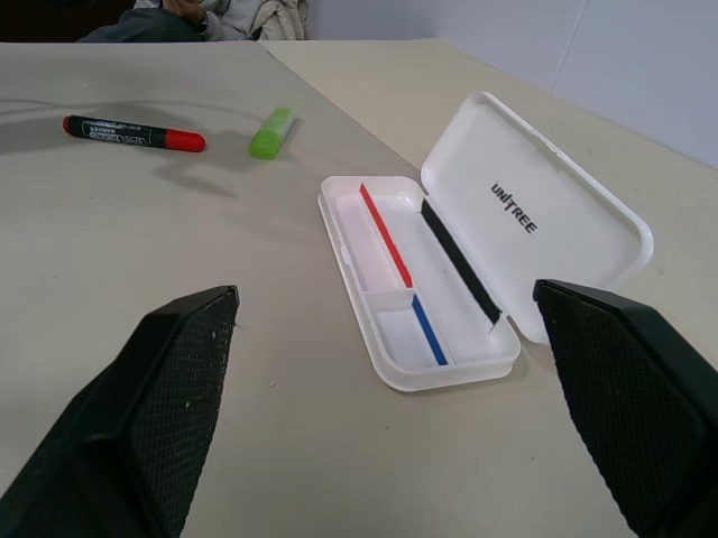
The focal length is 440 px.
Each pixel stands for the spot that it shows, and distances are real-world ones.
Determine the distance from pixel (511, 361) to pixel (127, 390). About 23.0 centimeters apart.
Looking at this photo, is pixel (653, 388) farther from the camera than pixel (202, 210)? No
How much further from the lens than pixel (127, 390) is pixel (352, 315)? Roughly 22.3 centimeters farther from the camera.
